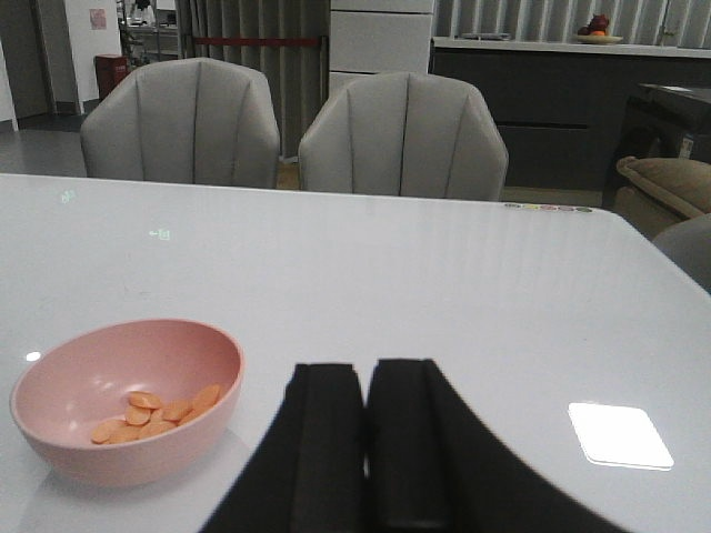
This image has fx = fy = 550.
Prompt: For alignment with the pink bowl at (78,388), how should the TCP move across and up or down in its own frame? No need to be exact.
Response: Left 18 centimetres, down 13 centimetres.

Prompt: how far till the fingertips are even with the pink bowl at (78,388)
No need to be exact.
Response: 20 centimetres.

